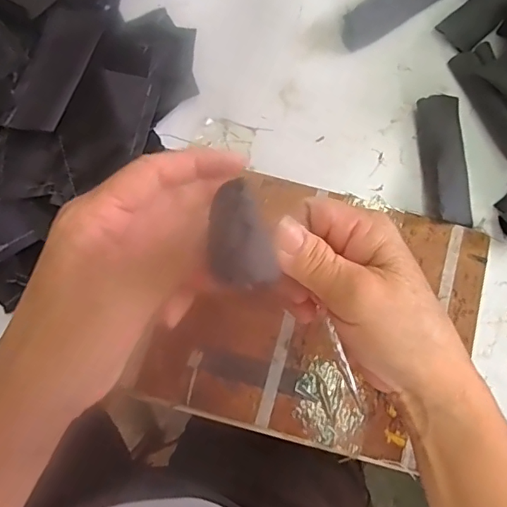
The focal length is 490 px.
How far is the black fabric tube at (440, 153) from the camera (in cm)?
39.0
